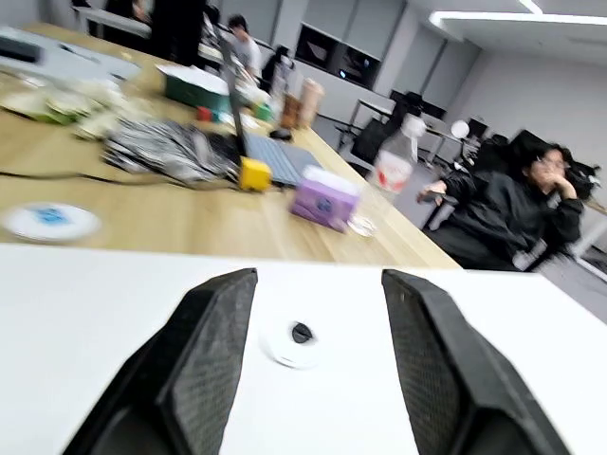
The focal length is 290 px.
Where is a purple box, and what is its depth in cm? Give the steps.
Position in the image: (327, 198)
Edge pixels: (298, 187), (353, 211)
Size in the image = √((353 − 298)² + (211 − 187)²) = 60 px
Real size ≈ 11.5 cm
Depth = focal length × real size ÷ size in the image = 290 × 11.5 ÷ 60 = 55.6 cm
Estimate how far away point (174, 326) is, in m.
0.06
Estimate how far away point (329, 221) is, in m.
0.57
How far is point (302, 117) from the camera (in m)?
1.20
